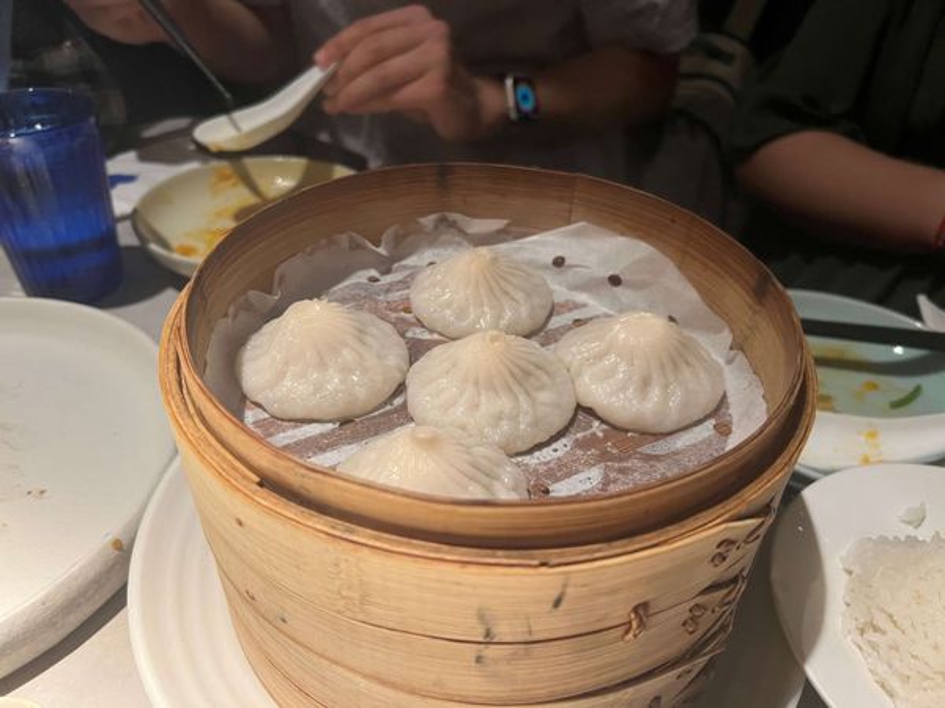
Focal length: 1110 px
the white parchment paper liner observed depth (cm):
45.6
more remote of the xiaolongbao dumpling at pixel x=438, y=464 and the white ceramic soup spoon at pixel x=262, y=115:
white ceramic soup spoon
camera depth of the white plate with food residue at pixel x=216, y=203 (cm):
60.2
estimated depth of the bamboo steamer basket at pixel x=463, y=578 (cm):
29.0
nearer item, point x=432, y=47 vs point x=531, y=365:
point x=531, y=365
